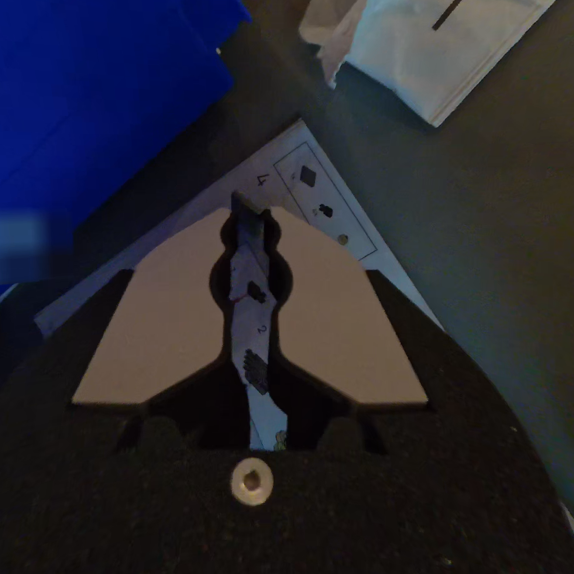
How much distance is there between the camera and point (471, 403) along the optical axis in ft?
0.23

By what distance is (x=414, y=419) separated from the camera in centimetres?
6.7

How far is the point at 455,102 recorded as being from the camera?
0.414ft

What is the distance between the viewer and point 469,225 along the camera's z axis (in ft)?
0.42

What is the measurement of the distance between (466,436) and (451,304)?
75 mm

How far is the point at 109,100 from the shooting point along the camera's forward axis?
111 mm

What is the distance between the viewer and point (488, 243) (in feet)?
0.42

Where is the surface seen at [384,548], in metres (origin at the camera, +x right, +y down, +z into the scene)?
(0.011, 0.031, 0.050)

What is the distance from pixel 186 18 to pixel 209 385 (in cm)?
10.9

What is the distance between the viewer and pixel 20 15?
7.2 cm

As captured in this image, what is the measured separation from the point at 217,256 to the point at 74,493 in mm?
60

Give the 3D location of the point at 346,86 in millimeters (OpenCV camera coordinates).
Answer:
(24, -85, 139)

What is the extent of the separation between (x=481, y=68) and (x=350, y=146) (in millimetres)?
51

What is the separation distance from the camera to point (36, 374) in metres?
0.07

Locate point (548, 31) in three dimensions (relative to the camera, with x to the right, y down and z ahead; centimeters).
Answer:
(9.0, -9.0, 12.0)

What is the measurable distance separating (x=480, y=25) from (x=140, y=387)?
0.16 meters

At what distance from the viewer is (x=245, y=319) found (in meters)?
0.15
